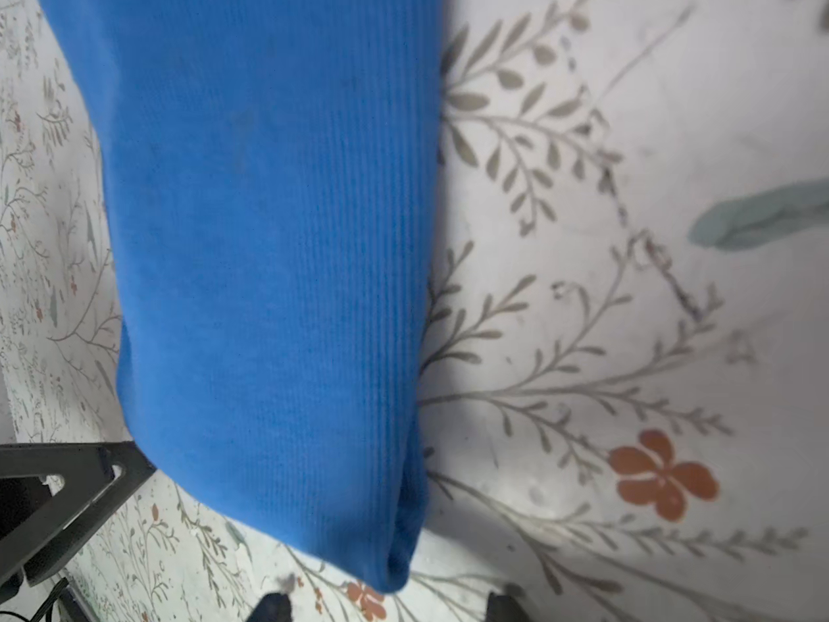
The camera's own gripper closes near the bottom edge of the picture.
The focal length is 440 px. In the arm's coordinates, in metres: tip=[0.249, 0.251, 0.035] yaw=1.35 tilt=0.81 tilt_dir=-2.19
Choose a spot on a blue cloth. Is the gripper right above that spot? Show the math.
Blue cloth: at (263, 97)
Where the gripper would land: (440, 576)
Offset right in the picture ≈ -0.032 m
Offset up in the picture ≈ 0.103 m
Picture right, in the arm's axes = (cos(yaw), sin(yaw)) = (cos(1.35), sin(1.35)) = (0.219, 0.976)
Picture up, in the arm's axes = (-sin(yaw), cos(yaw)) = (-0.976, 0.219)
Move = offset right × picture right + offset up × picture up = -0.032 × (0.219, 0.976) + 0.103 × (-0.976, 0.219) = (-0.108, -0.009) m
Goal = tip + move = (0.249, 0.251) + (-0.108, -0.009) = (0.141, 0.242) m
Length of the move = √((-0.108)² + (-0.009)²) = 0.108 m
Lined up (within 0.02 m)? 0.108 ≥ 0.02, so no
